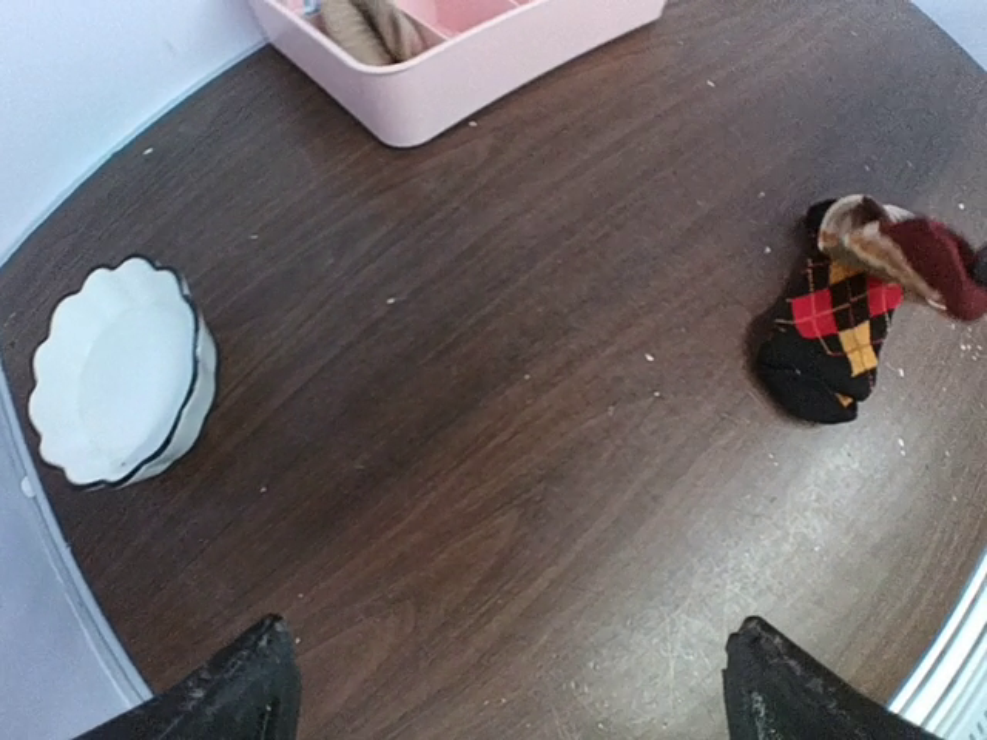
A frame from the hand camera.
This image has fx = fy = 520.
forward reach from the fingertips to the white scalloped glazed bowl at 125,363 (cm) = 18.6
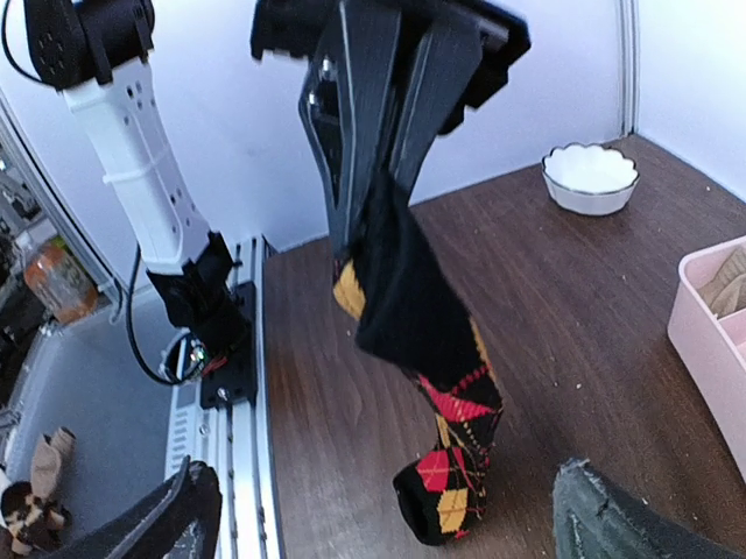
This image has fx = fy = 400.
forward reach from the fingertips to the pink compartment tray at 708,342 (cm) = 13.5
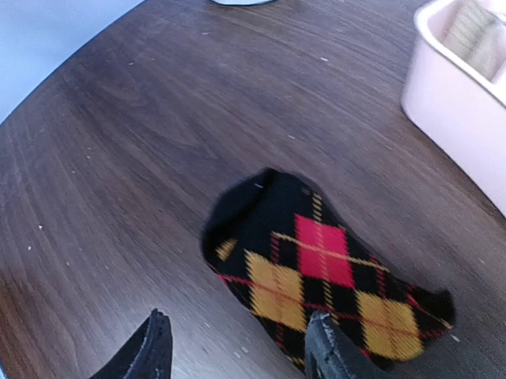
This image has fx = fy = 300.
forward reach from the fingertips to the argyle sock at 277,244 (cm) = 7.6
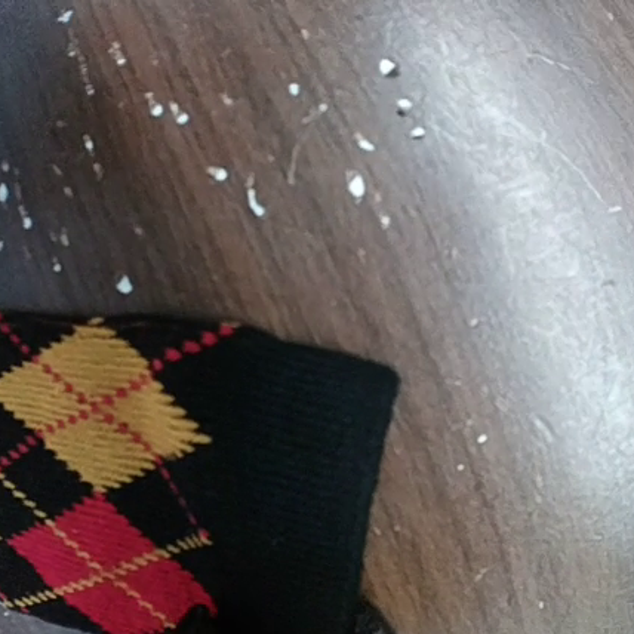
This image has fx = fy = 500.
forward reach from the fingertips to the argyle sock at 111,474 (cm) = 1.4
